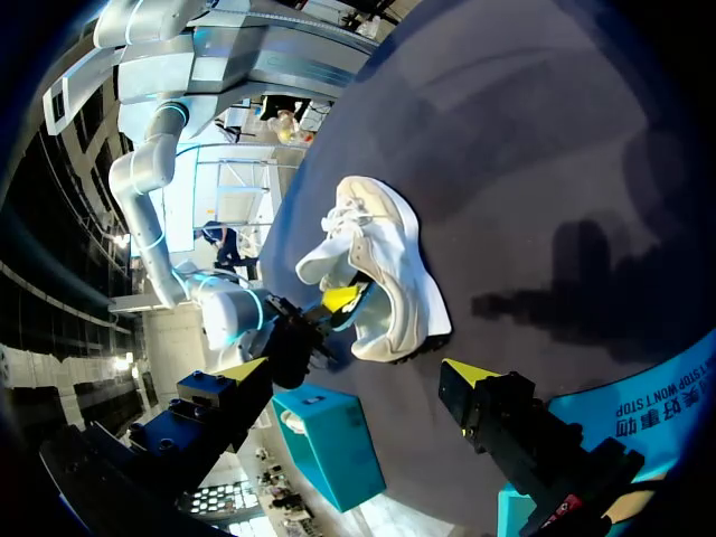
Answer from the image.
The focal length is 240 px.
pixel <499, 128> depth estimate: 19.3 cm.
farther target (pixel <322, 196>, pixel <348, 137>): Pixel <322, 196>.
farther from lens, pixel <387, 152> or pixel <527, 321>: Pixel <387, 152>.
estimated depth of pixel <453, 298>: 27.8 cm.
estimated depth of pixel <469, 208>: 24.8 cm.
